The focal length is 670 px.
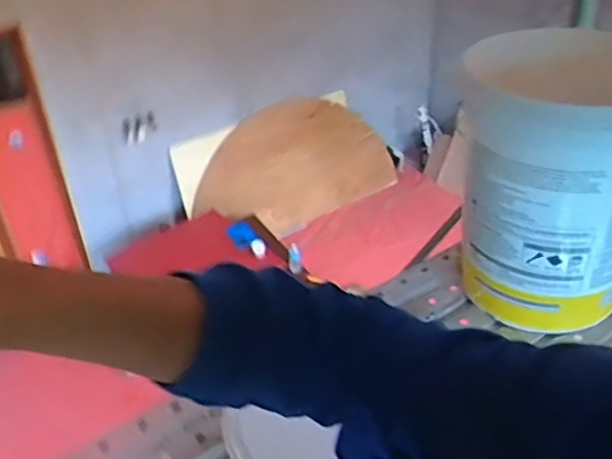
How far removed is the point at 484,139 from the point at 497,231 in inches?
5.65

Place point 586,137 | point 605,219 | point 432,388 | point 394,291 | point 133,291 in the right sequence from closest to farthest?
point 133,291 < point 432,388 < point 586,137 < point 605,219 < point 394,291

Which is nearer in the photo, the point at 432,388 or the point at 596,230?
the point at 432,388

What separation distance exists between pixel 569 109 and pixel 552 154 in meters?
0.070

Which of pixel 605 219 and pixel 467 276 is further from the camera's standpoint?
pixel 467 276

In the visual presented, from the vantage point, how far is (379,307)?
41.4cm

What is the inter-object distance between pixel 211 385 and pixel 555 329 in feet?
2.540

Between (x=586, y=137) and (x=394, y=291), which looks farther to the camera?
(x=394, y=291)

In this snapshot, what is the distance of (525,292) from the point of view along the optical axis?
990 millimetres

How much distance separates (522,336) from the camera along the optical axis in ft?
3.381

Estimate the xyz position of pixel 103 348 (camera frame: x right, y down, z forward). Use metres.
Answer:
(-0.095, 0.056, 0.320)

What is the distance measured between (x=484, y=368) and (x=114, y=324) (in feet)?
0.630

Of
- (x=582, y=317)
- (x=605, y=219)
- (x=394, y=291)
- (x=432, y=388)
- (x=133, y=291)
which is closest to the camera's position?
(x=133, y=291)

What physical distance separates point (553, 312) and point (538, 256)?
11.2 cm

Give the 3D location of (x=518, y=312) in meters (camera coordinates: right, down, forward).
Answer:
(0.328, 0.127, 1.019)

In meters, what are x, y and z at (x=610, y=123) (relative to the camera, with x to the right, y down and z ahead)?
(0.362, -0.126, 0.783)

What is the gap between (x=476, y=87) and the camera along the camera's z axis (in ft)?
2.961

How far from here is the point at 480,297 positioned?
106.1 centimetres

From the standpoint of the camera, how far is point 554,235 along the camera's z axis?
91.5 centimetres

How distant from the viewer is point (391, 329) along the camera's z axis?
386 mm

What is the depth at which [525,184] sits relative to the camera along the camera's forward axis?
34.63 inches

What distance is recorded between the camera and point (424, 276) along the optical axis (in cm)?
113.1

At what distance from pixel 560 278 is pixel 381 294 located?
291mm
